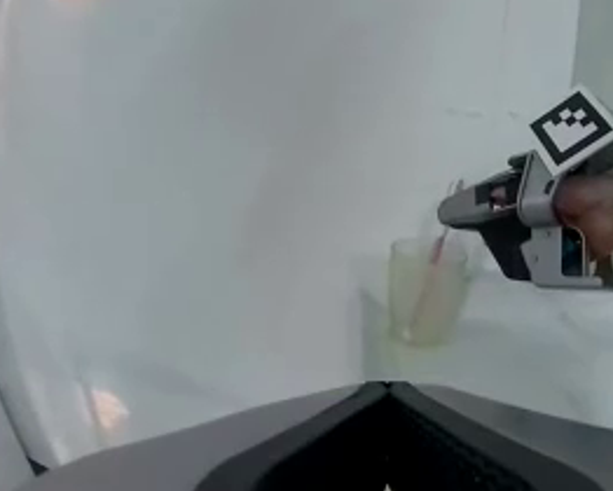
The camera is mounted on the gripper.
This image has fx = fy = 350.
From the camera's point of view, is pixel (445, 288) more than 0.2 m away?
Yep
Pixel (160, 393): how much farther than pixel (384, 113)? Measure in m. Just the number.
0.221
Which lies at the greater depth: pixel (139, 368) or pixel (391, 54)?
pixel (139, 368)
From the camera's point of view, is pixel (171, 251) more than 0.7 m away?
Nope
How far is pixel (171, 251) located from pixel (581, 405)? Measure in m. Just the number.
0.535
